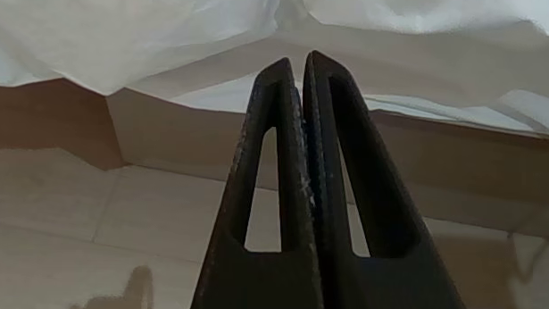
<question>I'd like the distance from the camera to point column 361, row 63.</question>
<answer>Roughly 49.5 cm from the viewpoint.</answer>
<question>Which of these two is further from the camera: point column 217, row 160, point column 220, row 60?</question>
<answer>I'd go with point column 217, row 160.</answer>
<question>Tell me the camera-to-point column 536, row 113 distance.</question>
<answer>51.4 cm, roughly.</answer>
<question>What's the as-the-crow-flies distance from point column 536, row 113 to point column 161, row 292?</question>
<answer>It comes to 49.4 cm.</answer>
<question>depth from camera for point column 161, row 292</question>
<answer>The camera is 75.8 cm from point column 161, row 292.</answer>
